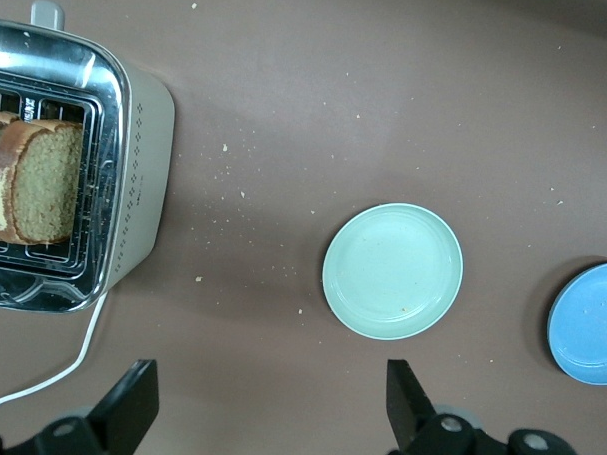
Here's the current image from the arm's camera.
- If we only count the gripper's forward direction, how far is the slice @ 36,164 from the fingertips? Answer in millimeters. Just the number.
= 149
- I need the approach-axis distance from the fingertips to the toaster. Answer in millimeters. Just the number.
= 164
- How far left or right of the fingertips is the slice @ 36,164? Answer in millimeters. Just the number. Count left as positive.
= +197
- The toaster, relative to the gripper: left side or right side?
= left
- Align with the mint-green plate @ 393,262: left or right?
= right
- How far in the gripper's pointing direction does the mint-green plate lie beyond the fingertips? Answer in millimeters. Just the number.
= 388
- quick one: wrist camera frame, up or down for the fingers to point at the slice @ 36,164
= up
